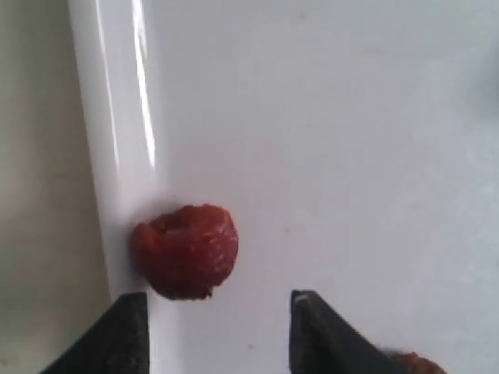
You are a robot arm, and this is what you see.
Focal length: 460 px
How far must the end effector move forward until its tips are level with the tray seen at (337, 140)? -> ~3.6cm
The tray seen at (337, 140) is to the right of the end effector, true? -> yes
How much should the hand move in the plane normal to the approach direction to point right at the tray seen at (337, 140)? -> right 3.6cm / up 4.1cm
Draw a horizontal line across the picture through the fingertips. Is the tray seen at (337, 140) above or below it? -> above
